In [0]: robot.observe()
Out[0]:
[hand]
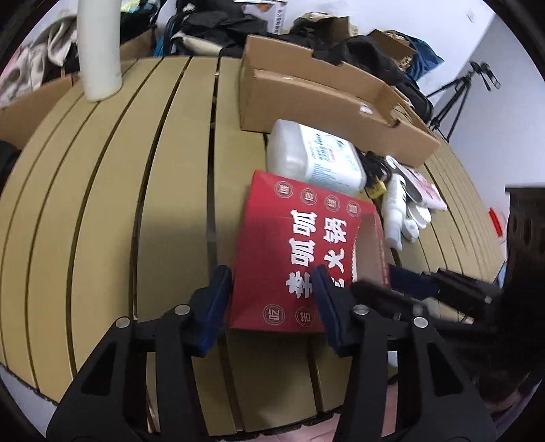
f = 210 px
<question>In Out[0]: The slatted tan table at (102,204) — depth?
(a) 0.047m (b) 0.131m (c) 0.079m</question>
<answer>(b)</answer>
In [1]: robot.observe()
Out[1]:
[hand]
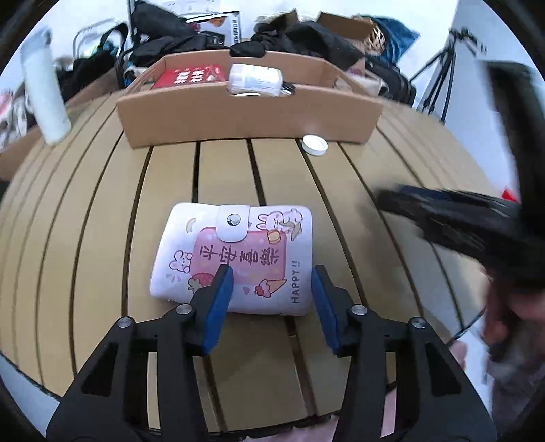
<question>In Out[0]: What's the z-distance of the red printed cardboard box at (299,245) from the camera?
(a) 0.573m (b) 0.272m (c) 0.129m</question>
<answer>(c)</answer>
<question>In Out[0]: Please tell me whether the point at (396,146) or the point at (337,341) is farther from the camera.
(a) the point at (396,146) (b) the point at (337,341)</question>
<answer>(a)</answer>
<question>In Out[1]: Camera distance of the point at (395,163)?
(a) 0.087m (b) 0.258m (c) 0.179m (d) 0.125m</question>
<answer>(b)</answer>
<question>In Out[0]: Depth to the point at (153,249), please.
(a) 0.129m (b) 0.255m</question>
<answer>(a)</answer>
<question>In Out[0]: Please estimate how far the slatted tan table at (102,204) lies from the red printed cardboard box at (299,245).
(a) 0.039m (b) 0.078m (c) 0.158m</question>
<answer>(c)</answer>
